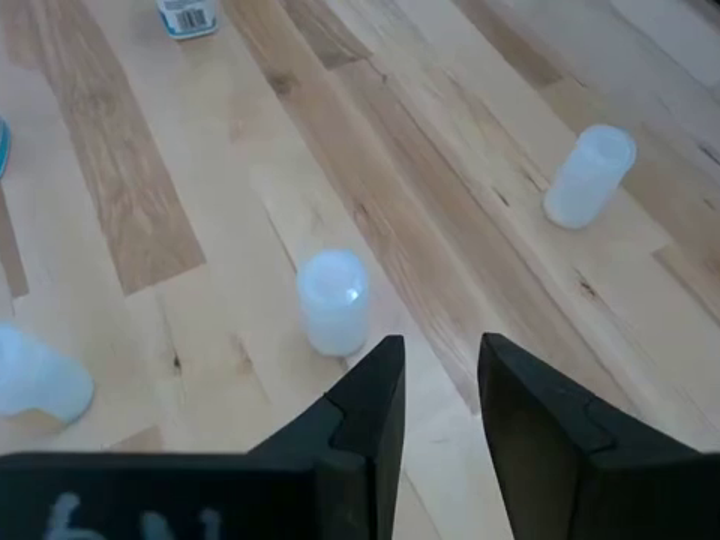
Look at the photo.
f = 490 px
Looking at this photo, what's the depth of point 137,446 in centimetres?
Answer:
around 24.2 centimeters
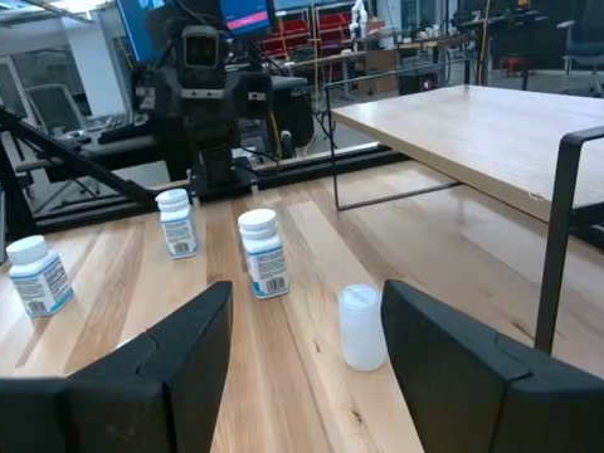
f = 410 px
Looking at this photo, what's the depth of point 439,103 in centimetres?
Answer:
around 49.8 centimeters
